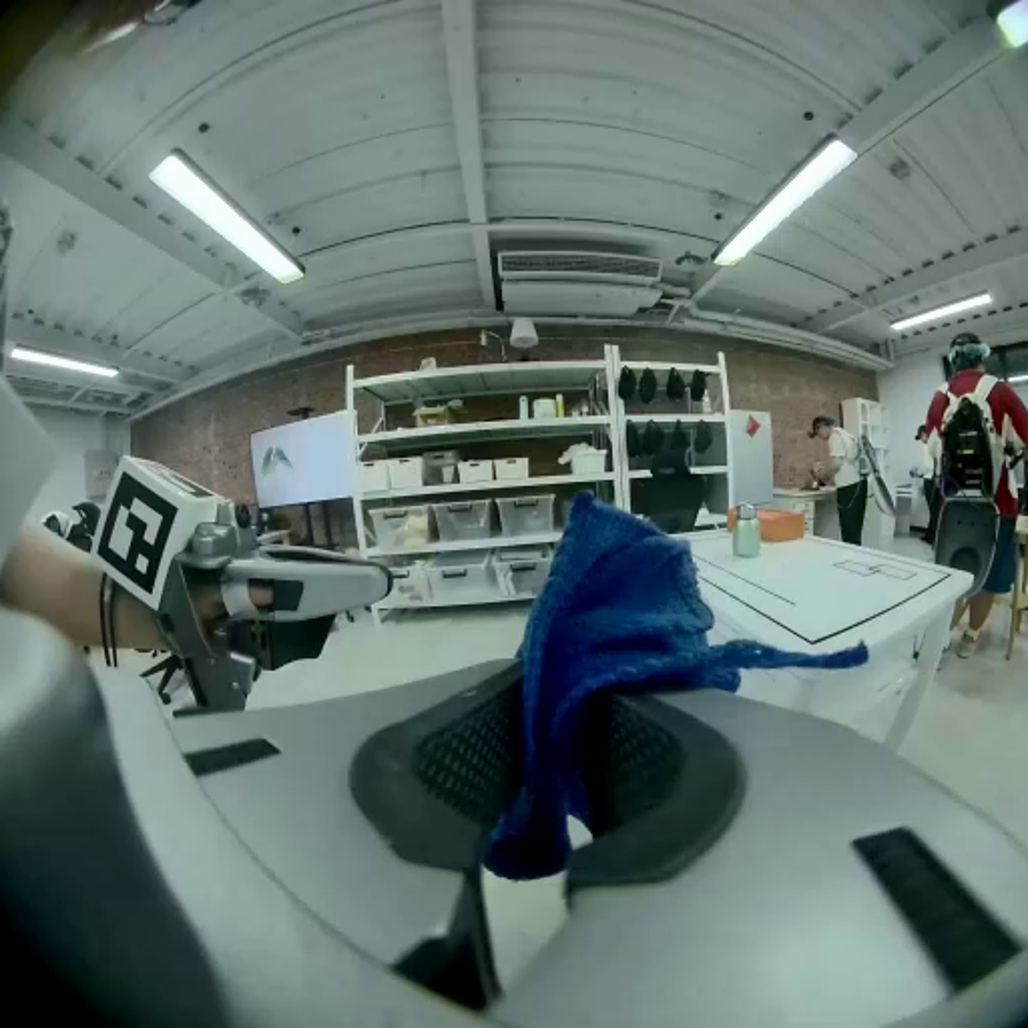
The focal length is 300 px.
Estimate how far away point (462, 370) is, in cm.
209.2
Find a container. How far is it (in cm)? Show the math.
Pixel: (468, 519)
Edges: (436, 523), (489, 518)
Size in pixels = sqrt((489 - 436)^2 + (523 - 518)^2) = 53 px
True size ≈ 41.0 cm
Depth = focal length * true size / size in pixels = 300 * 41.0 / 53 = 232.1 cm
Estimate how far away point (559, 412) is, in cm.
241.3
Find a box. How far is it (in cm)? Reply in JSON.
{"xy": [508, 468], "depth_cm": 217.1}
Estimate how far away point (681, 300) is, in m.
2.409
